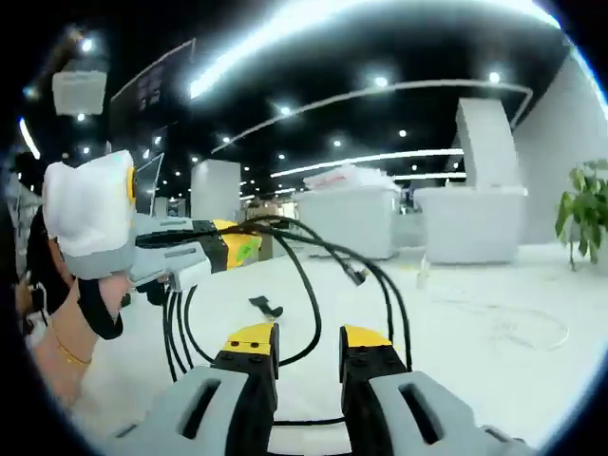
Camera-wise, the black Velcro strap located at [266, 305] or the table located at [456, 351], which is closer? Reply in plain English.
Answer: The black Velcro strap located at [266, 305] and the table located at [456, 351] differ in depth, and the closer of them is the table.
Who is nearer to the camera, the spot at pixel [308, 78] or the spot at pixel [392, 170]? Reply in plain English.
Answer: The spot at pixel [308, 78] and the spot at pixel [392, 170] differ in depth, and the closer of them is the spot at pixel [308, 78].
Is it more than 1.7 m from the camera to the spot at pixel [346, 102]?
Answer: Yes
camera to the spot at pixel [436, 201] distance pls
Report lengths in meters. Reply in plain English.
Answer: The estimated depth of the spot at pixel [436, 201] from the camera is 0.52 m.
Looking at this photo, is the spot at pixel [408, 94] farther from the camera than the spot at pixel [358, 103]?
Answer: No
